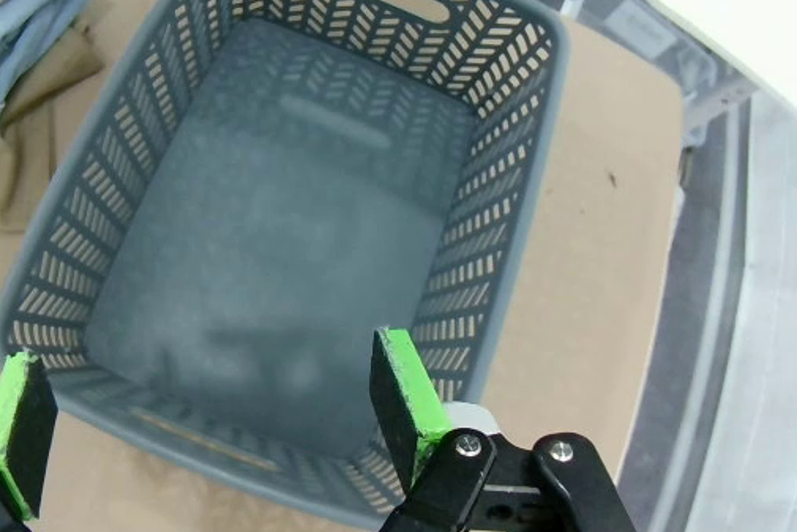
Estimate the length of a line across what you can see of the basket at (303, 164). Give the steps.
Real size ≈ 23.1 cm
Edges: (94, 110), (506, 301)
Size in the image = √((506 - 94)² + (301 - 110)²) = 454 px
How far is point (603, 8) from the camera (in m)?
1.392
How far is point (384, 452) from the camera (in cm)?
33.9
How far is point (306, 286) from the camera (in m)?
0.387
